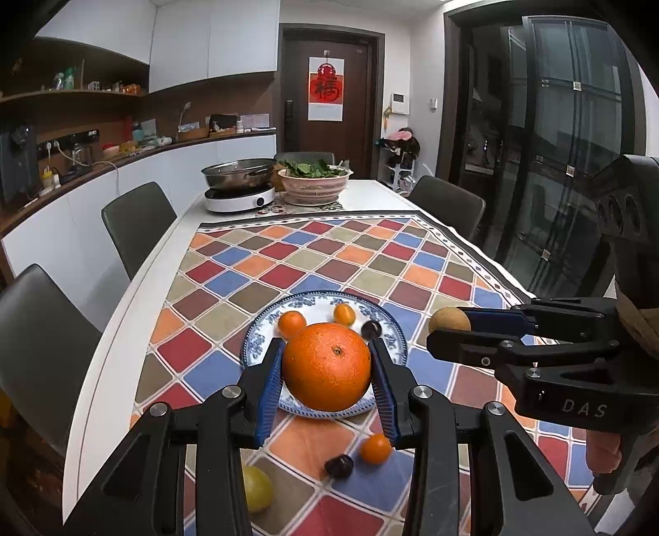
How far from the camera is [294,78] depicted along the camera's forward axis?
1.763 m

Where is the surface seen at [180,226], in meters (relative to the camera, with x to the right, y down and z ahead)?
(-0.463, -0.170, 0.694)

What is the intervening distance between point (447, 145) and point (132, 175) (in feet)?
7.194

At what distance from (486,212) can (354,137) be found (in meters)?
1.446

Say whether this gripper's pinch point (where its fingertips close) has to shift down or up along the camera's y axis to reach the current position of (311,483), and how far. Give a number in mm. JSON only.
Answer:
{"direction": "down", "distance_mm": 162}

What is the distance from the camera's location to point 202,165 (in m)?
1.629

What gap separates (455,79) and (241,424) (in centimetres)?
224.4

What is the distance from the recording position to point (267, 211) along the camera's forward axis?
0.786m

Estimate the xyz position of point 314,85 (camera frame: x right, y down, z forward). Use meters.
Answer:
(-0.112, -1.799, 1.836)

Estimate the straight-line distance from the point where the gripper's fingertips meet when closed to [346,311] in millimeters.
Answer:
231

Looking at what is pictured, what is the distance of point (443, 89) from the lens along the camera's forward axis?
140.9cm

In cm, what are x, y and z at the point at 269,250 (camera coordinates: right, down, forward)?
(-12.8, -6.7, 56.1)

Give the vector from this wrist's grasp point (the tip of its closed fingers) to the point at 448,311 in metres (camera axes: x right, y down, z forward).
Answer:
(0.073, -0.016, 0.008)

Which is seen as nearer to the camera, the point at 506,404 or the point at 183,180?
the point at 506,404

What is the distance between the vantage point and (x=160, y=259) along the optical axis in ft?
1.735

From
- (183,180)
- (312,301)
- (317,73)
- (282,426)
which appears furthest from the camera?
(317,73)

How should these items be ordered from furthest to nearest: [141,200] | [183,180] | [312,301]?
1. [183,180]
2. [141,200]
3. [312,301]

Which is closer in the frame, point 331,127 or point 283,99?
point 283,99

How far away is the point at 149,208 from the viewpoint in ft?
2.452

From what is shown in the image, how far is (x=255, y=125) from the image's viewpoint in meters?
1.762

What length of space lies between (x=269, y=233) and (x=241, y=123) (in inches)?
66.38

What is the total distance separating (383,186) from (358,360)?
3.818 feet

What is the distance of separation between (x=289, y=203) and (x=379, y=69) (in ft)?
6.476

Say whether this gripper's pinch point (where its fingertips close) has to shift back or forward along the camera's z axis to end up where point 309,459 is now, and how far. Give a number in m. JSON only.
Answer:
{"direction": "forward", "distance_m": 0.079}

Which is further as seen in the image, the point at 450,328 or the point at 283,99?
the point at 283,99

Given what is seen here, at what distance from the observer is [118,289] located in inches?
36.63

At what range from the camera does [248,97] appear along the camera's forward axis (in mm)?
1631
